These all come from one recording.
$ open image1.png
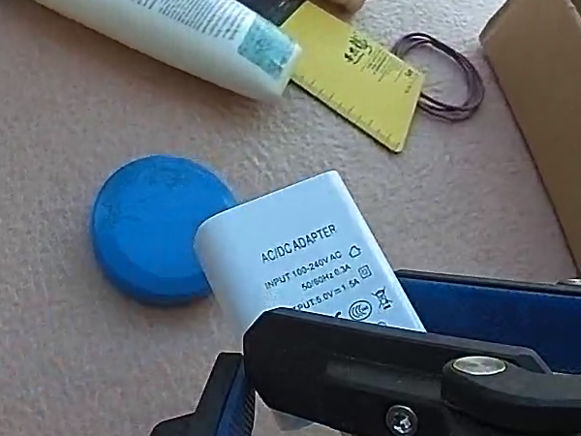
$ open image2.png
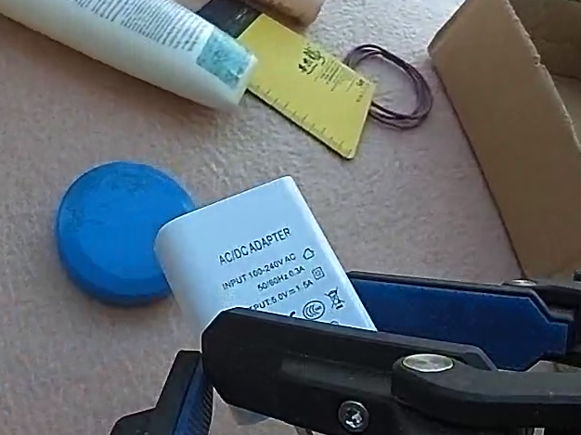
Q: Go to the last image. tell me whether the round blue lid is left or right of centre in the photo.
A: left
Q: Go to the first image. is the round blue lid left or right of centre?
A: left
